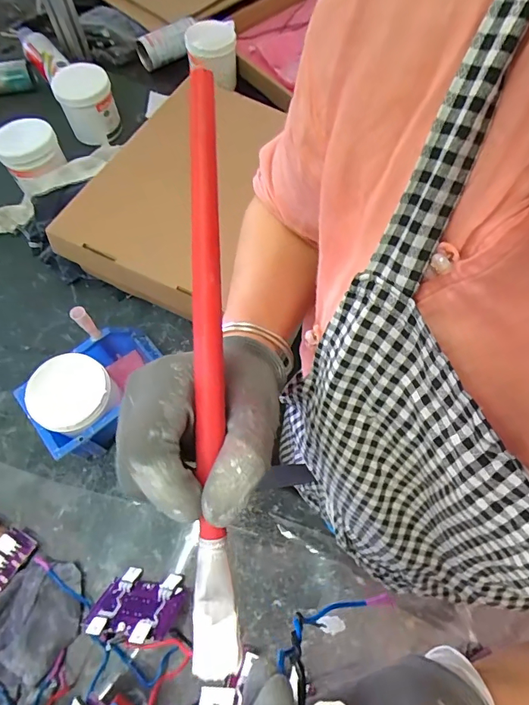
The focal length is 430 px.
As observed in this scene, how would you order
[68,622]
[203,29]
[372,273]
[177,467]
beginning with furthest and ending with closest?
1. [203,29]
2. [68,622]
3. [372,273]
4. [177,467]

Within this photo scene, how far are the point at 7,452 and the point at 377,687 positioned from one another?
545 mm

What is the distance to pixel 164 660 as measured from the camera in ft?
1.599

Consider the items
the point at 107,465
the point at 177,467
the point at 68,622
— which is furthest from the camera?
the point at 107,465

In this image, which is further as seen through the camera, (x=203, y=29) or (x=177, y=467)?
(x=203, y=29)

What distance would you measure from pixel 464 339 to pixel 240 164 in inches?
37.83

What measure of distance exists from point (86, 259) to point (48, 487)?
0.312 metres

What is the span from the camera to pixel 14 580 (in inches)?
20.01

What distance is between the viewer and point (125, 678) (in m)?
0.482

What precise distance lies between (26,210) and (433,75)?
28.60 inches

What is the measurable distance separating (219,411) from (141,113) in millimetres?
872

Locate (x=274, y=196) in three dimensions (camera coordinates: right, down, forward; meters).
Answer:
(0.008, -0.124, 0.337)

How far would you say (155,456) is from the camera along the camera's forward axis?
17.3 cm

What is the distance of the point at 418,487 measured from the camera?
25.8 cm

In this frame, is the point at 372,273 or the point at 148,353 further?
the point at 148,353

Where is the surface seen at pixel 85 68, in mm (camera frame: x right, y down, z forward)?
(-335, -531, 795)

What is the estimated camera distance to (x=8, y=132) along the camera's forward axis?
67.3 centimetres

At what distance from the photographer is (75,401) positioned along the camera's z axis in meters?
0.501

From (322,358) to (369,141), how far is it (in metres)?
0.119

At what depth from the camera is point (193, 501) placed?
18.2 centimetres

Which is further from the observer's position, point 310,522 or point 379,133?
point 310,522

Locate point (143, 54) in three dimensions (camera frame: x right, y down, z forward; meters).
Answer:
(-0.259, -0.638, 0.909)

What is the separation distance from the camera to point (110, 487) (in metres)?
0.560
